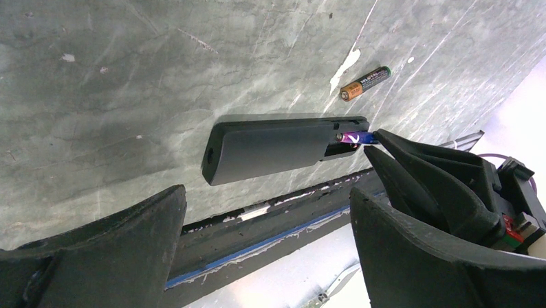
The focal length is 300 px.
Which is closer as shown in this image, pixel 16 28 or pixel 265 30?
pixel 16 28

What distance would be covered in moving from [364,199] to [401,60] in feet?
0.517

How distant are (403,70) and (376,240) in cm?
18.6

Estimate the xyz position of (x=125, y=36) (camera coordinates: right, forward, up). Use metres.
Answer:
(-0.052, 0.106, 0.042)

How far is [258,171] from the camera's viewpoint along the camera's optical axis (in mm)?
191

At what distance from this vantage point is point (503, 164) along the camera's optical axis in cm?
19.9

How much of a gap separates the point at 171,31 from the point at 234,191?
124 millimetres

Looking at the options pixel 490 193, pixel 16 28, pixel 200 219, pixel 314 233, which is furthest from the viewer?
pixel 314 233

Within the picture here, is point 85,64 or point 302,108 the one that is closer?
point 85,64

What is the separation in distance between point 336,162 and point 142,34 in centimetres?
21.7

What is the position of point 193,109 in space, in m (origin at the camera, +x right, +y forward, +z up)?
(-0.038, 0.145, 0.022)

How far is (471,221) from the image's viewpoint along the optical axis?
147 mm

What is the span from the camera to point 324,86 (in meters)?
0.196

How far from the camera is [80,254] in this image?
71 mm

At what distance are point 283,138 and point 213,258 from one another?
138 mm

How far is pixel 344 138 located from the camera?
234 mm

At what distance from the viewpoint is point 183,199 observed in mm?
149

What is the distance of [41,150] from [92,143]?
0.017 m

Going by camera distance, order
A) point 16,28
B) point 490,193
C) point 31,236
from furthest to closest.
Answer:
point 490,193
point 31,236
point 16,28

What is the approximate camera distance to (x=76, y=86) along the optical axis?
0.107m

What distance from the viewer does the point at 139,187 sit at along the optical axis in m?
0.157

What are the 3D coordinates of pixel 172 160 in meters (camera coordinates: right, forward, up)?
(-0.053, 0.158, -0.003)

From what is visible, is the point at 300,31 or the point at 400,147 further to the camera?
the point at 400,147
